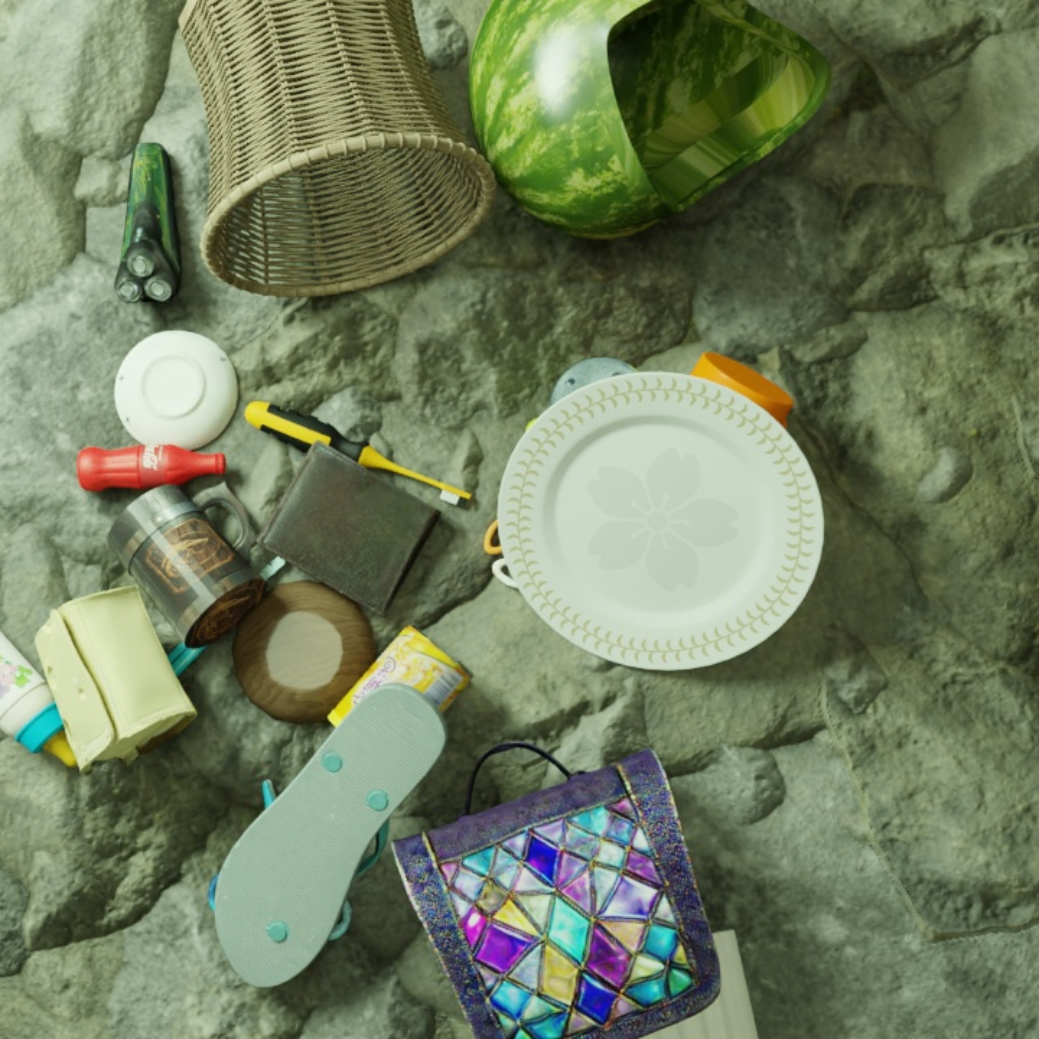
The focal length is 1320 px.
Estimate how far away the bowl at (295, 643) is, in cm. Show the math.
Edges: (344, 596), (254, 704)
Actual size parallel to the image plane ≈ 11.3 cm
Size in the image = sqrt((344 - 254)^2 + (704 - 596)^2) = 141 px
Depth = focal length * actual size / size in the image = 1320 * 11.3 / 141 = 105.8 cm
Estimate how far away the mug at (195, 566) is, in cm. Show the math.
Edges: (130, 504), (235, 626)
Actual size parallel to the image plane ≈ 12.8 cm
Size in the image = sqrt((235 - 130)^2 + (626 - 504)^2) = 161 px
Depth = focal length * actual size / size in the image = 1320 * 12.8 / 161 = 104.9 cm
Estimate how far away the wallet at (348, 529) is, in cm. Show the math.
Edges: (286, 491), (411, 565)
Actual size parallel to the image plane ≈ 11.6 cm
Size in the image = sqrt((411 - 286)^2 + (565 - 491)^2) = 145 px
Depth = focal length * actual size / size in the image = 1320 * 11.6 / 145 = 105.6 cm
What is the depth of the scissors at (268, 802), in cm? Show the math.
Edges: (214, 874), (339, 938)
Actual size parallel to the image plane ≈ 11.2 cm
Size in the image = sqrt((339 - 214)^2 + (938 - 874)^2) = 140 px
Depth = focal length * actual size / size in the image = 1320 * 11.2 / 140 = 105.6 cm
